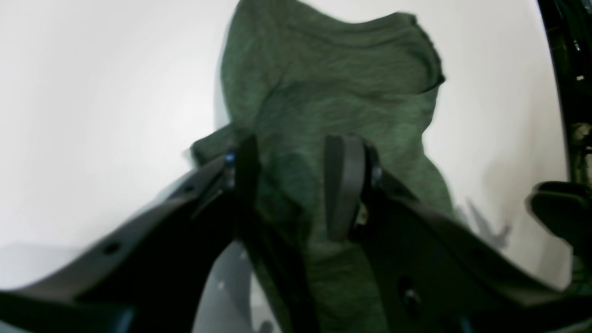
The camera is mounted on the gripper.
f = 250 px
[request] The T-shirt at pixel [333, 92] and the spot at pixel [357, 190]: distance (inches)?
[reply] ~4.2 inches
[request] Do you think the T-shirt at pixel [333, 92] or the spot at pixel [150, 35] is closer to the camera?
[reply] The spot at pixel [150, 35]
[request] Which is farther away in this picture, the spot at pixel [357, 190] or the spot at pixel [218, 89]?
[reply] The spot at pixel [218, 89]
